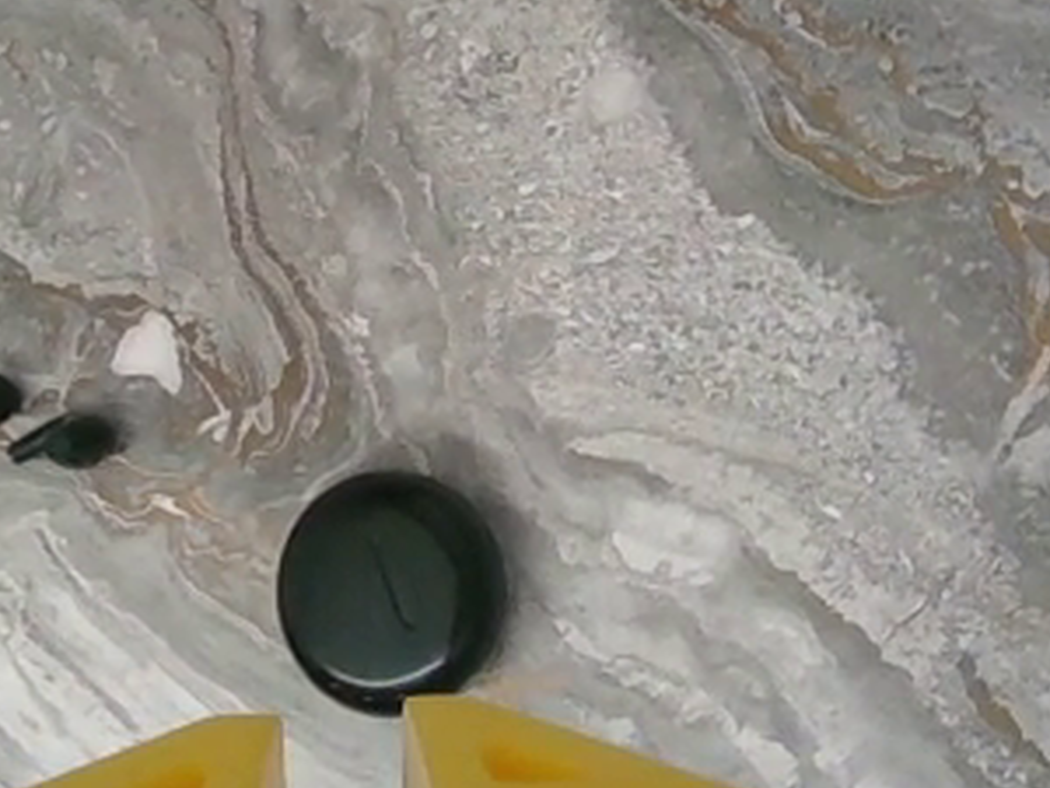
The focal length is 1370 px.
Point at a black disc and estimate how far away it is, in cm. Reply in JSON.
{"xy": [390, 590], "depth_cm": 27.1}
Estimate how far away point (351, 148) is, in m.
0.318
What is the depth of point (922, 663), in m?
0.242
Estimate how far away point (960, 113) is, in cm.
25.6
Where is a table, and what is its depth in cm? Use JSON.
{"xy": [883, 110], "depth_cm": 26.3}
